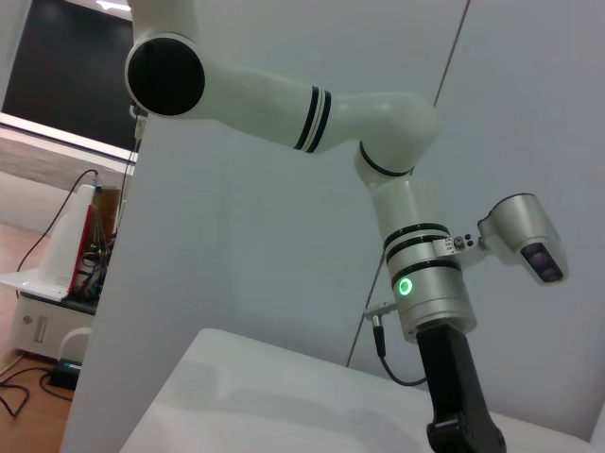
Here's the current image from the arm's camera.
point (34, 223) depth (inches): 148.5
point (264, 48) observed depth (inches): 30.7
point (352, 376) distance to camera (inches): 31.7
